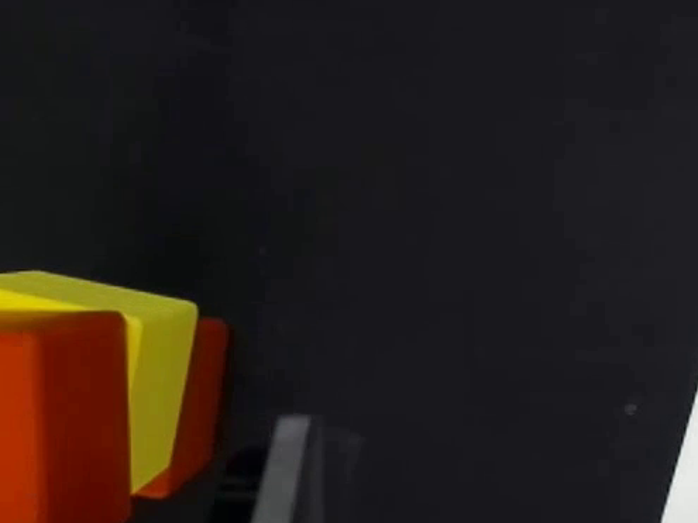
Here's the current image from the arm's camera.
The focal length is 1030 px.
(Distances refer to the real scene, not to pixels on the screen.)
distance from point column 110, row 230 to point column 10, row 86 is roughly 55 mm
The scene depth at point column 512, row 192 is 328 mm.
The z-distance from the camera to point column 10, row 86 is 348 mm.
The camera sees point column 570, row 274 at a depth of 330 mm.
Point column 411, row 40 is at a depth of 326 mm.
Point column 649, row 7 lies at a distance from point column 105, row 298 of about 182 mm.
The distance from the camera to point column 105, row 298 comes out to 266 mm.
